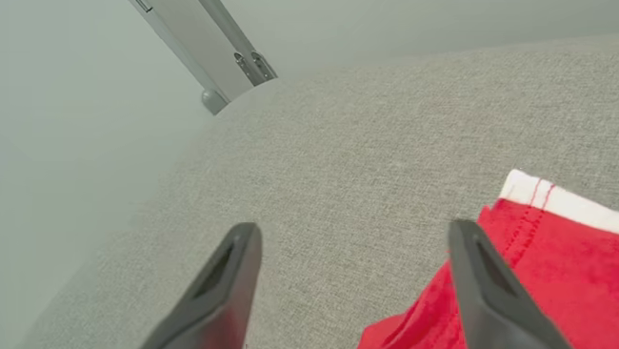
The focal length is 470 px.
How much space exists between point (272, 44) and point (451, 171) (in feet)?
2.650

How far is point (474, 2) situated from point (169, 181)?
1.544ft

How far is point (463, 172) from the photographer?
26.3cm

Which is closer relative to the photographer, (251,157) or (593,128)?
(593,128)

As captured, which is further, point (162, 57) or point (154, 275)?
point (162, 57)

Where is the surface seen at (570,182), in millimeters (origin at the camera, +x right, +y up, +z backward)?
(125, -4, -218)

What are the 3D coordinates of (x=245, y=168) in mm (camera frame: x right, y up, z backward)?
(-56, 5, -418)

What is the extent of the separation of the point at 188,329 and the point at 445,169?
22.0cm

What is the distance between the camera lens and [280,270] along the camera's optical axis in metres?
0.291

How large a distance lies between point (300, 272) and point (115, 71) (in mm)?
759

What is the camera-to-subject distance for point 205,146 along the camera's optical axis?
0.521 m

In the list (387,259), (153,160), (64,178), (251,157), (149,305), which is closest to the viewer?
(387,259)

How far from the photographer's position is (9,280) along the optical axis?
31.76 inches

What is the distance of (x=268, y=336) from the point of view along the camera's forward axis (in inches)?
10.22

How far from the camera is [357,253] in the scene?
0.868 feet

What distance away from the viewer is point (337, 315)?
0.242 metres

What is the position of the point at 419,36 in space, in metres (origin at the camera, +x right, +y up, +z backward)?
(0.177, 0.219, -0.755)

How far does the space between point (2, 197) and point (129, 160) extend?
21.9 centimetres

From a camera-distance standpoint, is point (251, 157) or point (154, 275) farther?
point (251, 157)

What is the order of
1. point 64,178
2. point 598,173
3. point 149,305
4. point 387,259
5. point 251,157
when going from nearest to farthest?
point 598,173
point 387,259
point 149,305
point 251,157
point 64,178

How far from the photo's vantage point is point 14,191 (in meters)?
0.804

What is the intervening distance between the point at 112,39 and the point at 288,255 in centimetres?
75.2

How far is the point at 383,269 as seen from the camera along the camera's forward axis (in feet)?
0.805
